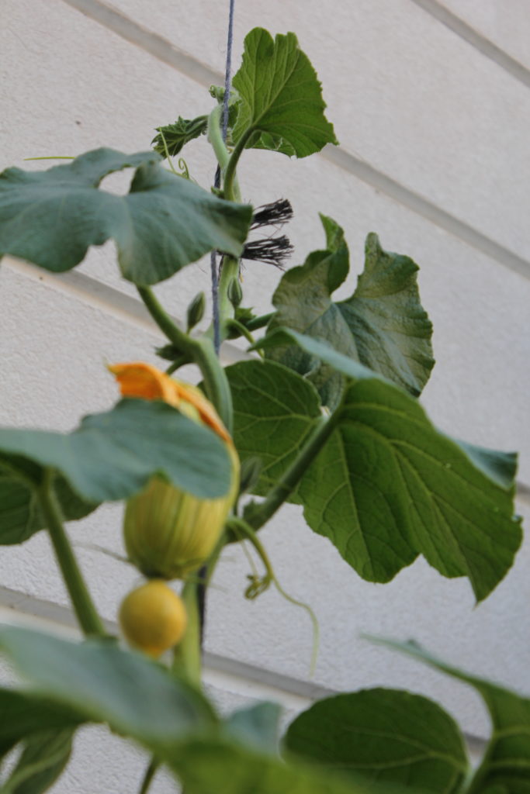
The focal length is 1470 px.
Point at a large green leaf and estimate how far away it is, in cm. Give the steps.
Position in the image: (404, 485)
Edges: (261, 346), (502, 574)
Apparent size = sqrt((502 - 261)**2 + (574 - 346)**2) = 332 px
Physical size ~ 15.7 cm
Depth = focal length * physical size / apparent size = 1470 * 15.7 / 332 = 69.5 cm
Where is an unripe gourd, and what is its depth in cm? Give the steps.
Position in the image: (153, 618)
Edges: (150, 581), (157, 657)
Apparent size = sqrt((157 - 150)**2 + (657 - 581)**2) = 76 px
Physical size ~ 2.7 cm
Depth = focal length * physical size / apparent size = 1470 * 2.7 / 76 = 52.2 cm
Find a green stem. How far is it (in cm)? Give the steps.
Position in the image: (68, 559)
Edges: (44, 470), (95, 635)
Apparent size = sqrt((95 - 44)**2 + (635 - 470)**2) = 173 px
Physical size ~ 6.4 cm
Depth = focal length * physical size / apparent size = 1470 * 6.4 / 173 = 54.4 cm
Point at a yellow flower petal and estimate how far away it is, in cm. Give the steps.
Position in the image: (165, 391)
Edges: (109, 366), (229, 434)
Apparent size = sqrt((229 - 109)**2 + (434 - 366)**2) = 138 px
Physical size ~ 5.3 cm
Depth = focal length * physical size / apparent size = 1470 * 5.3 / 138 = 56.5 cm
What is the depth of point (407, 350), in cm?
83.0
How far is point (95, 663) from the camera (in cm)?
44.4
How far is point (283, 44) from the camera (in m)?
0.81
